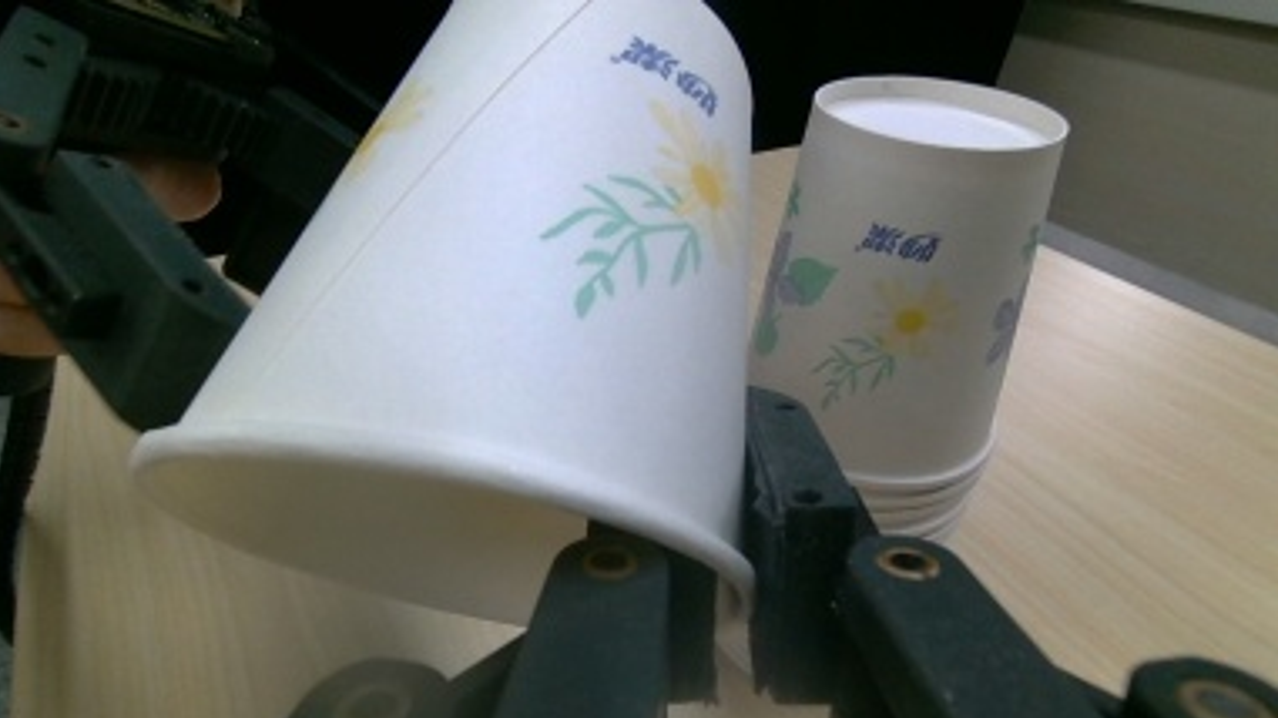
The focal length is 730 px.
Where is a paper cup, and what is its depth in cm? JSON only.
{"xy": [930, 156], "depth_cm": 13.9}
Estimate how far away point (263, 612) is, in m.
0.254
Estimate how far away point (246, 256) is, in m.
0.170
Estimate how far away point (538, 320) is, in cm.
7.1
